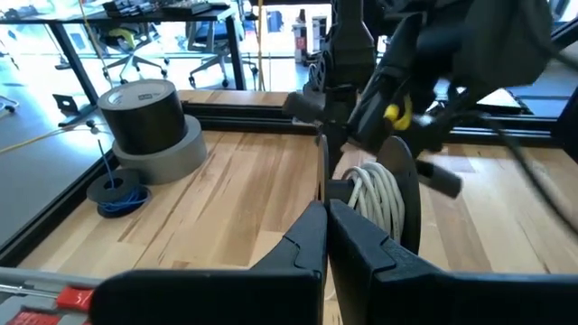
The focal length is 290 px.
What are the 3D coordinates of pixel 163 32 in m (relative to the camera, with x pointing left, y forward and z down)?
(1.413, 3.173, -1.455)

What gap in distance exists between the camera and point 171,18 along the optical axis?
1.69 m

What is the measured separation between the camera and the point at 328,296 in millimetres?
306

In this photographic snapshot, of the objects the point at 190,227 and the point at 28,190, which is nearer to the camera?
the point at 190,227

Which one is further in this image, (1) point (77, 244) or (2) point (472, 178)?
(2) point (472, 178)

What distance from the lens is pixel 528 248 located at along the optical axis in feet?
1.11

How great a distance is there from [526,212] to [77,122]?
295.9cm

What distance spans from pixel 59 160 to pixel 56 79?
6.013 ft

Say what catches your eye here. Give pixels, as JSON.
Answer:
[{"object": "black spool", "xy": [410, 199]}]

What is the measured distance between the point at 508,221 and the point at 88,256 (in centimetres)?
52.8

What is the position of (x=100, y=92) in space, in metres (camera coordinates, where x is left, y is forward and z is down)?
(1.780, 2.689, -0.680)

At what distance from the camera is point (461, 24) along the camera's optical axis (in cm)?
20.0

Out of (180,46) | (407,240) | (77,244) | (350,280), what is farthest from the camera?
(180,46)

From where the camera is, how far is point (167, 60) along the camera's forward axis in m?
3.26

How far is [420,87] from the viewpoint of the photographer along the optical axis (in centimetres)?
24.7

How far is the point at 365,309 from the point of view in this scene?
60 mm

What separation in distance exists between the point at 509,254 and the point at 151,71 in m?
3.54

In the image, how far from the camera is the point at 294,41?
10.656 feet
